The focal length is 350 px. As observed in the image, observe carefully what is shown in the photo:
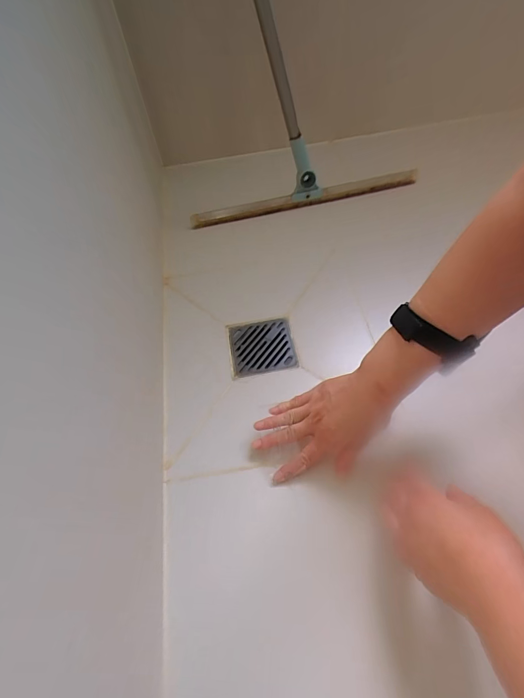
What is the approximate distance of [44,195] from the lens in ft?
5.27

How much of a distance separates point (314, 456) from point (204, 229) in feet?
1.70

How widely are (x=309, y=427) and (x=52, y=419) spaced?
50.5cm

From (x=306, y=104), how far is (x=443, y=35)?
0.24 meters

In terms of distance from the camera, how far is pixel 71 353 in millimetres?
690

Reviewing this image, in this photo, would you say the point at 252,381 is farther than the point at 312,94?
No

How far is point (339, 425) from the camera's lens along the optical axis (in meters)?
0.39

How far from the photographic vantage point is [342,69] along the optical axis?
57.0 cm

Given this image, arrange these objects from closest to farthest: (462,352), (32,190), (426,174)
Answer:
(462,352)
(426,174)
(32,190)

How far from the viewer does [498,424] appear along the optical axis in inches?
21.25

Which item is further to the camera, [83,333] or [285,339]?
[83,333]

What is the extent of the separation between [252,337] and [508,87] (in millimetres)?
826

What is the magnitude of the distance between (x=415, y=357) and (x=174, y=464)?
318 millimetres

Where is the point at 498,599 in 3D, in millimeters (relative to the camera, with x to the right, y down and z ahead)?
(151, 159, 221)

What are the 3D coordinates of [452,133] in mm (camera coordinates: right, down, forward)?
(477, -542, 873)

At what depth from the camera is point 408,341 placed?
324 millimetres

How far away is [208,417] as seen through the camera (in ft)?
1.61

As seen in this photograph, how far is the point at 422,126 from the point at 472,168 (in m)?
0.19

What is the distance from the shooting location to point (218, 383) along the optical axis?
525 mm

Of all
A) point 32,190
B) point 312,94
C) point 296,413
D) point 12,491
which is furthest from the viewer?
point 32,190

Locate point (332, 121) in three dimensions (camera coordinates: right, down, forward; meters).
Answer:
(0.162, -0.524, 0.798)

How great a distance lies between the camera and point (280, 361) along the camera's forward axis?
533mm

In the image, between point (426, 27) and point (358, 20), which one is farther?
point (426, 27)
